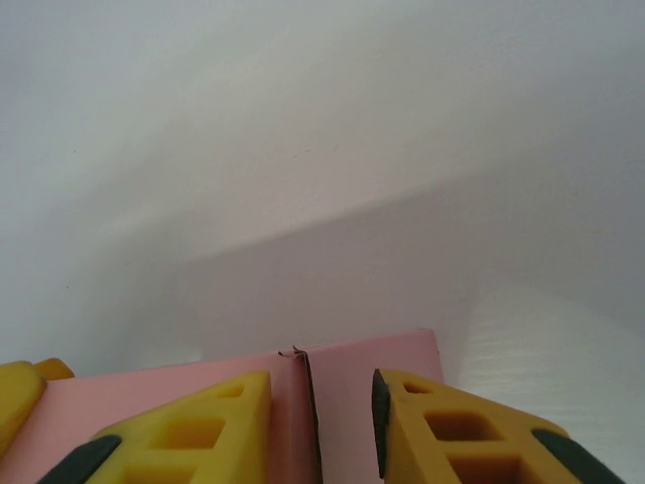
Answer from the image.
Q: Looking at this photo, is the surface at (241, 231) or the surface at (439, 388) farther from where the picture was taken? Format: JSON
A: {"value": "surface at (241, 231)"}
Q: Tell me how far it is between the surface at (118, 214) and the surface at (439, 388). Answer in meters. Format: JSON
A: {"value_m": 0.298}
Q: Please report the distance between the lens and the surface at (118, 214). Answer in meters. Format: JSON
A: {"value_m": 0.307}
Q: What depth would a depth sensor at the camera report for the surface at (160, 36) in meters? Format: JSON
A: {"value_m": 0.310}
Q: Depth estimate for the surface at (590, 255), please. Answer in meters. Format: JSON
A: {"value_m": 0.144}
